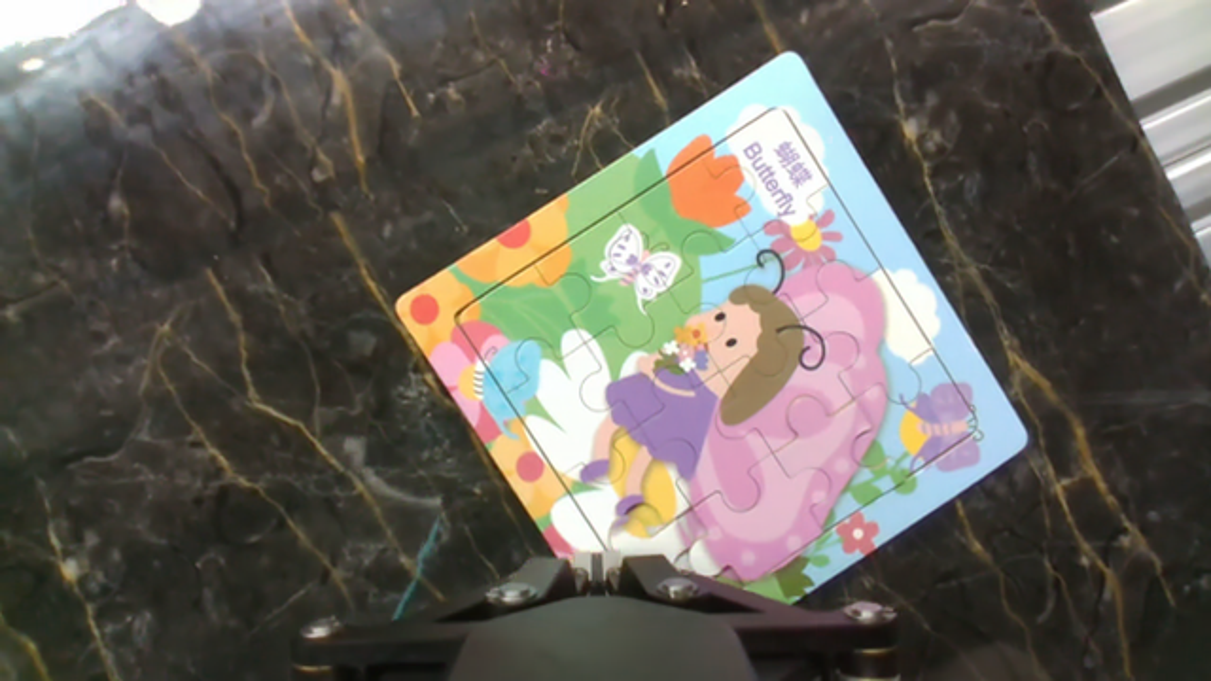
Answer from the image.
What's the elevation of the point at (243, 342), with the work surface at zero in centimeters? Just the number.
0.0
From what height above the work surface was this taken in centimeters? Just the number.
26.8
